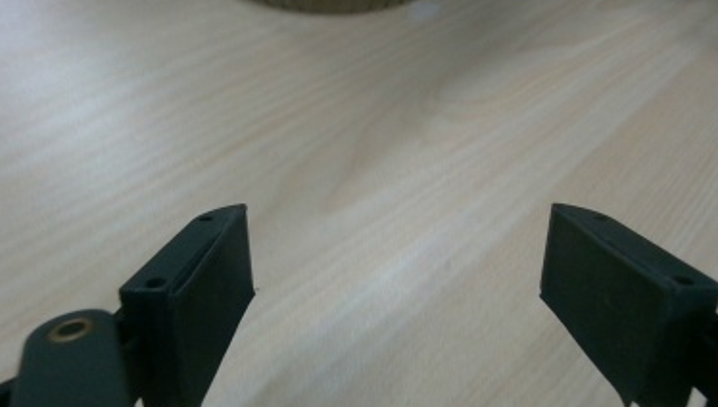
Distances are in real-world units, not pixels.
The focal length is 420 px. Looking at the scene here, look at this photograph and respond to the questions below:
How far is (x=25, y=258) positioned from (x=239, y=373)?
3.44 inches

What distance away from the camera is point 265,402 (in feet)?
0.40

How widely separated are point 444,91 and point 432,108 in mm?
16

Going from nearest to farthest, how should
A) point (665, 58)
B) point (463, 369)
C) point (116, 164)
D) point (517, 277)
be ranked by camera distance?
1. point (463, 369)
2. point (517, 277)
3. point (116, 164)
4. point (665, 58)

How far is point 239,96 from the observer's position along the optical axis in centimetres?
20.2

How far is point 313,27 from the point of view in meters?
0.24

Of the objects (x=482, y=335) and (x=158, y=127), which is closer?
(x=482, y=335)

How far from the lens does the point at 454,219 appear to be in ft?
0.54

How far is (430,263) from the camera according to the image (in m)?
0.15

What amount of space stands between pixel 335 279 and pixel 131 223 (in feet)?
0.26

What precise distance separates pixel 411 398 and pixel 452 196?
81mm

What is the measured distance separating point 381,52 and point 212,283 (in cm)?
18.9

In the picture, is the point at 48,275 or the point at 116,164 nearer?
the point at 48,275

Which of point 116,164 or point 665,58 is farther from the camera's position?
point 665,58

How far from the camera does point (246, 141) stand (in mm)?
184

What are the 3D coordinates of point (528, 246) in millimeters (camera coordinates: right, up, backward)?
(66, -17, -160)

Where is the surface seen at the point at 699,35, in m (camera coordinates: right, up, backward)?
(0.226, 0.112, -0.270)

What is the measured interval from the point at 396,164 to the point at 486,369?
0.294 feet

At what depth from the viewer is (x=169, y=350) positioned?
6.5 centimetres

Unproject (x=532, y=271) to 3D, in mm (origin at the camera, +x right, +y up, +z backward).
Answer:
(65, -25, -154)

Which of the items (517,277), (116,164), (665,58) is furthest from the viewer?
(665,58)

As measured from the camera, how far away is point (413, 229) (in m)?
0.16

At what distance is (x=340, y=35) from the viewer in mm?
240
